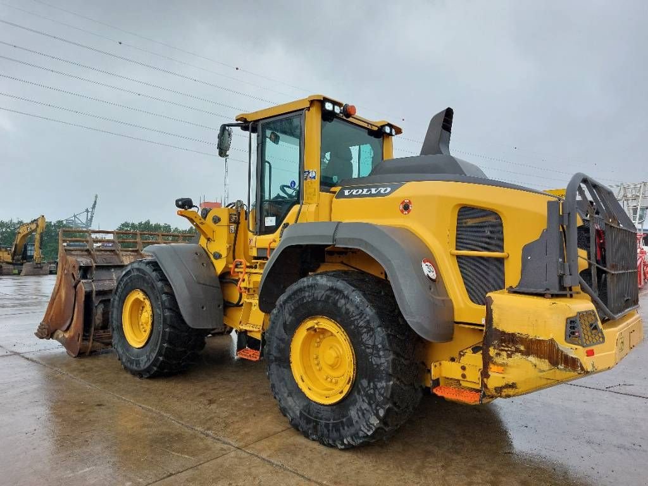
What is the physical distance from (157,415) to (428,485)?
2149 millimetres

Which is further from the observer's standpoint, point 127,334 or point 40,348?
point 40,348

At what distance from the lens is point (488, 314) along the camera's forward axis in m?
2.70

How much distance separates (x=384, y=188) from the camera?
3.53 metres

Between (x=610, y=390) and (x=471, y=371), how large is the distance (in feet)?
8.96

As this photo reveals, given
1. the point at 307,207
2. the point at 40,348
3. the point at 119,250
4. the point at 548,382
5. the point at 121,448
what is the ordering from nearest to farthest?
the point at 548,382 < the point at 121,448 < the point at 307,207 < the point at 40,348 < the point at 119,250

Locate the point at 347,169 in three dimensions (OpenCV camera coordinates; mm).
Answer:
(219, -674, 4387)

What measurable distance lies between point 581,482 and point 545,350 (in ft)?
3.17

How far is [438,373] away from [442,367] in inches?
1.6

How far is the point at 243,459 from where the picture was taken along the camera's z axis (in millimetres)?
2971

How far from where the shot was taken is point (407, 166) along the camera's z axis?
3.69 meters

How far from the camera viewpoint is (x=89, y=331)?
5.59 meters

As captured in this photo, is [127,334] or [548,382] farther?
[127,334]

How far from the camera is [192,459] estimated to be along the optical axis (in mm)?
2965

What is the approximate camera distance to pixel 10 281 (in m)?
18.4

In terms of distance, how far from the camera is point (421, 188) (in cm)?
328

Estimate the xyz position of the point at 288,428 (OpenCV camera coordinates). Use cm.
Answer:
(-26, 136, 348)

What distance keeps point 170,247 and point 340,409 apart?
253 centimetres

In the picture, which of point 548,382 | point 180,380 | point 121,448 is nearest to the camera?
point 548,382

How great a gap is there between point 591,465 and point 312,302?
6.79 feet

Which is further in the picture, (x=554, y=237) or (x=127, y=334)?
(x=127, y=334)

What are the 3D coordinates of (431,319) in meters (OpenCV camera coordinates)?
(0.64, 0.45, 2.82)

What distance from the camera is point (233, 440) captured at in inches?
128
